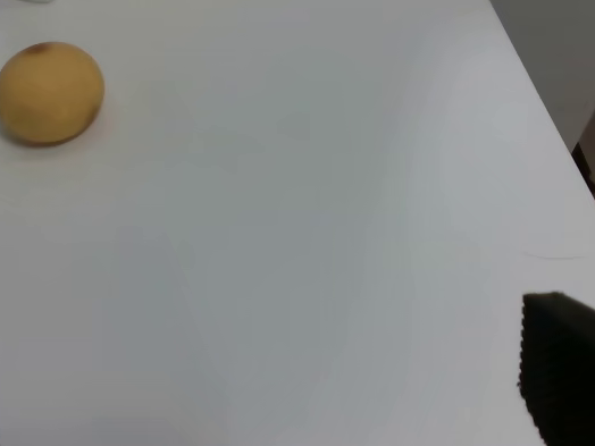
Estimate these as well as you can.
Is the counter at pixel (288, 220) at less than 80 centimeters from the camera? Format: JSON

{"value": true}

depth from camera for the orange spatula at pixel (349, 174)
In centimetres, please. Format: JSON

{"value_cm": null}

